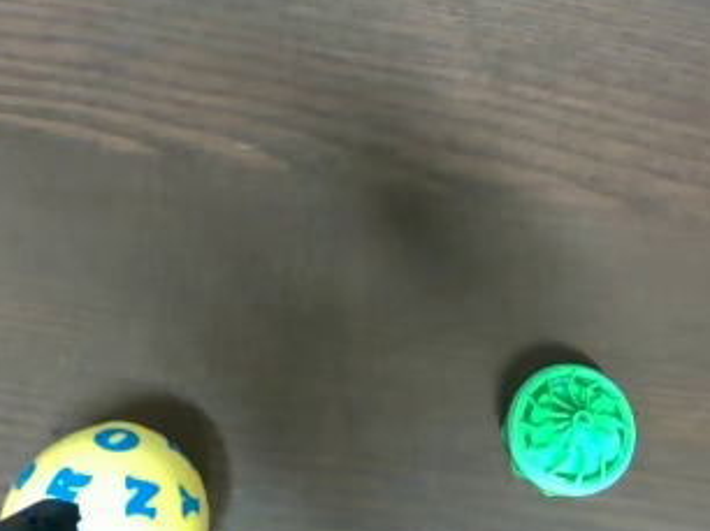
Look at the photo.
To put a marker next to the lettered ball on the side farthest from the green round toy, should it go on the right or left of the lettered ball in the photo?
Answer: Left
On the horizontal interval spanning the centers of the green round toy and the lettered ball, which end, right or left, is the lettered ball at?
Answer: Left
